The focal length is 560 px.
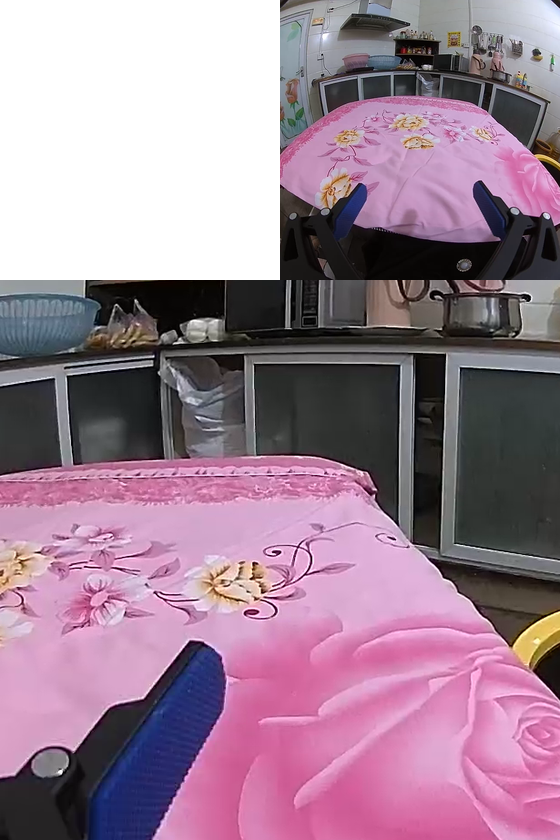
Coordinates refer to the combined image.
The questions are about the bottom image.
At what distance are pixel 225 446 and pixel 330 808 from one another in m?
1.826

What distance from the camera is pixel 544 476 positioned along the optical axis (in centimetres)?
127.0

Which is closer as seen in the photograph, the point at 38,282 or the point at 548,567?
the point at 548,567

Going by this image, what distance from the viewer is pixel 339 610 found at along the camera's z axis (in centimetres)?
41.6

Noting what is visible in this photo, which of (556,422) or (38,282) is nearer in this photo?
(556,422)

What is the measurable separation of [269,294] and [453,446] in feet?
3.003

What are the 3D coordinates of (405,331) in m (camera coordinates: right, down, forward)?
(0.397, -0.764, 1.725)

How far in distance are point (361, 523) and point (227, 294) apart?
1.716 metres

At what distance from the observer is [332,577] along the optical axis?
18.49 inches

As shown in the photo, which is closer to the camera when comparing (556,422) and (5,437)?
(556,422)

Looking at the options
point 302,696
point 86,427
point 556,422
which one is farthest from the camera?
point 86,427

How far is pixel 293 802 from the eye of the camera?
227mm

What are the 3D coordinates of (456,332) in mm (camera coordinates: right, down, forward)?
(456, -613, 1358)

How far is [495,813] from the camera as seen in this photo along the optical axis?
206 millimetres

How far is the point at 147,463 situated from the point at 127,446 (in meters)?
1.206

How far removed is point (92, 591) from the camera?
1.520 feet

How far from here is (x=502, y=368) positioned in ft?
4.052

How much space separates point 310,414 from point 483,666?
57.53 inches

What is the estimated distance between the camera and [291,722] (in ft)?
0.921

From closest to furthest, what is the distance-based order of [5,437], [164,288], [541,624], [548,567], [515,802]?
[515,802], [541,624], [548,567], [5,437], [164,288]

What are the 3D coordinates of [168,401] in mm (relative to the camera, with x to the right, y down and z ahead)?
(-436, -566, 2011)

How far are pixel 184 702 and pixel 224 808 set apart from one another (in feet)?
0.464

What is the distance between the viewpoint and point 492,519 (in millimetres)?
1399
